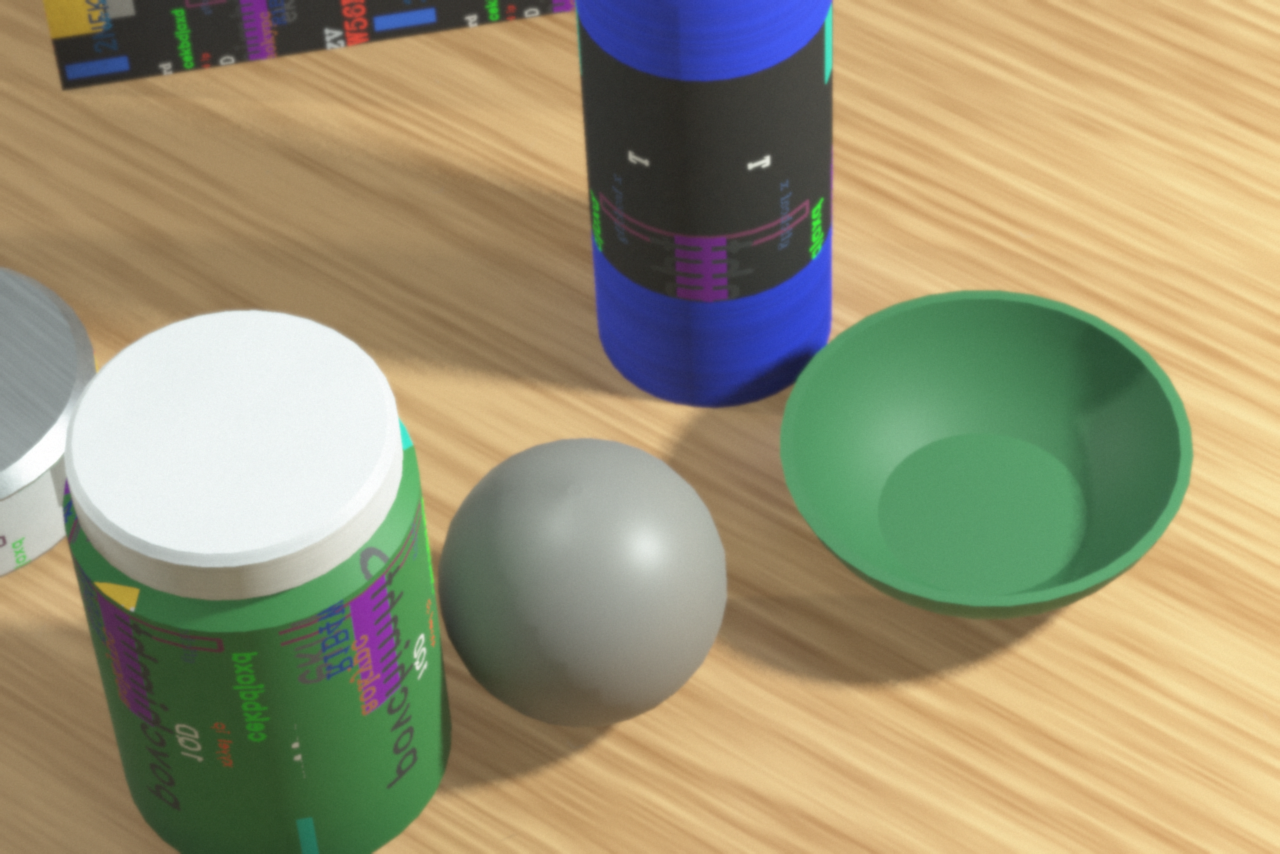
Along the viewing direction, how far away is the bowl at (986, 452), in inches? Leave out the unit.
36.9
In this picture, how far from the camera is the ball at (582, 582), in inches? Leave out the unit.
33.3
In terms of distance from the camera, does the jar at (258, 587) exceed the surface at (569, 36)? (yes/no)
No
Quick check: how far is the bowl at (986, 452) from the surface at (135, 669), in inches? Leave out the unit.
9.2
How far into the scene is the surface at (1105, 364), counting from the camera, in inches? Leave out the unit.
36.5
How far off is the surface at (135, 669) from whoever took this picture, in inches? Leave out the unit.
32.1
